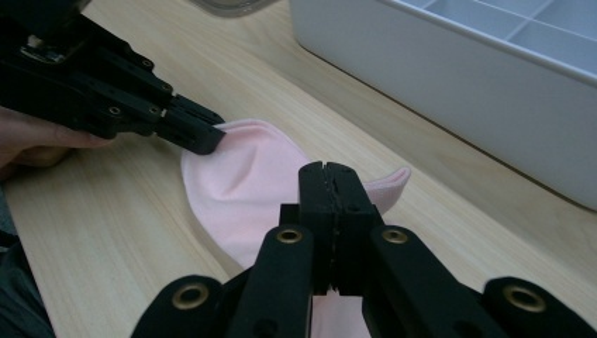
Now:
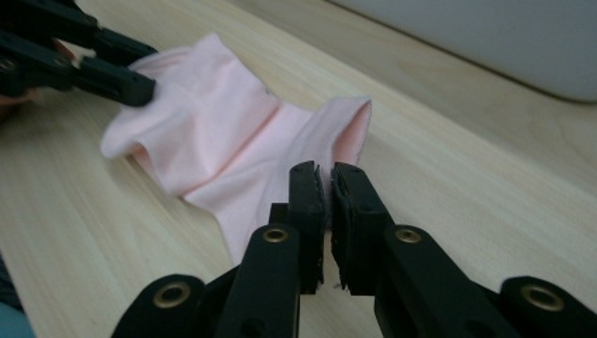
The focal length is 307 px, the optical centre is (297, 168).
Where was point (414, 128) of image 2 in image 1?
[456, 220]
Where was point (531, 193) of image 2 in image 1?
[567, 296]
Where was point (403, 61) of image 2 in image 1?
[442, 153]
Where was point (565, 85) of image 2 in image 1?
[590, 198]
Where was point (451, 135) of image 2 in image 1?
[489, 230]
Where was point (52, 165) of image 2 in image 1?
[101, 214]
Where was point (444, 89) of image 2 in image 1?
[480, 185]
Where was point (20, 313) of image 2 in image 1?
out of view
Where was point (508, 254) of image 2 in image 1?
out of view
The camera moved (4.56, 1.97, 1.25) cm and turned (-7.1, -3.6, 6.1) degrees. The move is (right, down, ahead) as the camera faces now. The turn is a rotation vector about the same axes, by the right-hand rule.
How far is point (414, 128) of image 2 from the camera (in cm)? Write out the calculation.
Match in image 1: (456, 220)
Lens distortion: small
Without the rotation = (456, 220) rotated by (7.1, 3.6, -6.1) degrees = (482, 164)
Disparity in x = 482 − 414 = 68 px
Pixels from centre = 482 − 297 = 185 px
Depth = (focal length × move right − pixels from centre × move ahead) / disparity = (307 × 4.56 − 185 × 1.25) / 68 = (1399.92 − 231.25) / 68 = 1168.67 / 68 = 17.2 cm
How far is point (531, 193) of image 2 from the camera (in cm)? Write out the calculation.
Match in image 1: (567, 296)
Lens distortion: small
Without the rotation = (567, 296) rotated by (7.1, 3.6, -6.1) degrees = (602, 229)
Disparity in x = 602 − 531 = 71 px
Pixels from centre = 602 − 297 = 305 px
Depth = (focal length × move right − pixels from centre × move ahead) / disparity = (307 × 4.56 − 305 × 1.25) / 71 = (1399.92 − 381.25) / 71 = 1018.67 / 71 = 14.3 cm
